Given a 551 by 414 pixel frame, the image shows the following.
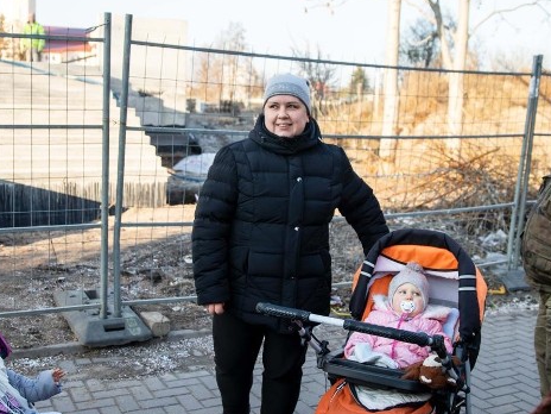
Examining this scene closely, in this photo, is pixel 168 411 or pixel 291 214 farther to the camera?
pixel 168 411

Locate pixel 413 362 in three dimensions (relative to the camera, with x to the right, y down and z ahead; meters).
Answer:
(0.64, 0.71, 3.15)

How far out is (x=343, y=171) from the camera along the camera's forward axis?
12.4 feet

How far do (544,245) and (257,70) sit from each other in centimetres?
318

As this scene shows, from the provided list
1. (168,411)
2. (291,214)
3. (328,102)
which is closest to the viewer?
(291,214)

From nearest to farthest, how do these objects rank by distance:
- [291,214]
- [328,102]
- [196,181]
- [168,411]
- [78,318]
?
1. [291,214]
2. [168,411]
3. [78,318]
4. [328,102]
5. [196,181]

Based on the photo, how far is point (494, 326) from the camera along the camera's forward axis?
6.53m

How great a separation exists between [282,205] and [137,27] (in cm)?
1437

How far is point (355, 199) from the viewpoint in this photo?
150 inches

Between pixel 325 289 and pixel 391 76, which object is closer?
pixel 325 289

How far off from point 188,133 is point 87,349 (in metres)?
1.85

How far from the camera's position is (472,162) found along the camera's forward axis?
8.31m

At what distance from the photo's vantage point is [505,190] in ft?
27.7

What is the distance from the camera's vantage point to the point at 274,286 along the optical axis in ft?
11.8

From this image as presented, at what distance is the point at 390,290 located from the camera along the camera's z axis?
11.4 ft

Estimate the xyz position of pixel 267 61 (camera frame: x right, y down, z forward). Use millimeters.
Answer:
(-64, -1233, 5734)

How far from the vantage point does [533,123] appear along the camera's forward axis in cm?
685

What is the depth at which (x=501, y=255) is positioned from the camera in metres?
7.80

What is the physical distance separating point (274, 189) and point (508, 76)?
4749 mm

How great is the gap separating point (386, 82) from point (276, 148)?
3.78 meters

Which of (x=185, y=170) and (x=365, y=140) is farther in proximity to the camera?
(x=185, y=170)

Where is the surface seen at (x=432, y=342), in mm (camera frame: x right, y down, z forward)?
(650, 555, 2819)

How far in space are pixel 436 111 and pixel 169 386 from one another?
465 centimetres
